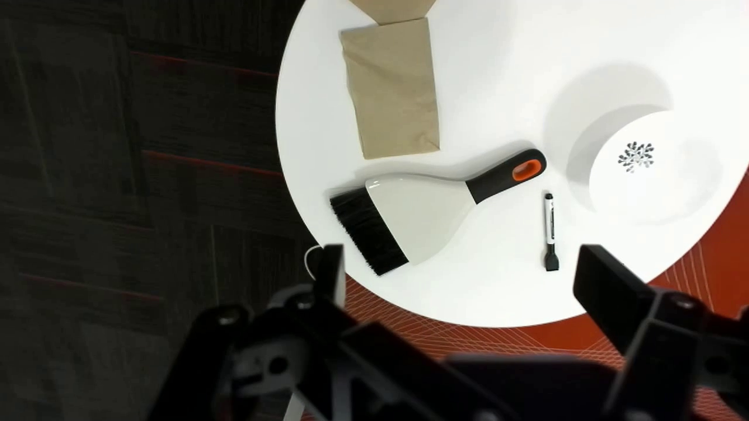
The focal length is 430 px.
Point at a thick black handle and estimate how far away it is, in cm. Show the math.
Pixel: (521, 168)
Edges: (471, 193), (544, 156)
Size in the image = √((544 - 471)² + (193 - 156)²) = 82 px
Real size ≈ 10.0 cm
Depth = focal length · real size / size in the image = 430 · 10.0 / 82 = 52.4 cm
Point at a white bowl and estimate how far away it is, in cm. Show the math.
Pixel: (656, 164)
Edges: (634, 121), (670, 221)
Size in the image = √((670 - 634)² + (221 - 121)²) = 106 px
Real size ≈ 13.5 cm
Depth = focal length · real size / size in the image = 430 · 13.5 / 106 = 54.8 cm
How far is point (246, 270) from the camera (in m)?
1.60
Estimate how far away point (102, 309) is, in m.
1.79
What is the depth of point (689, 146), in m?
0.51
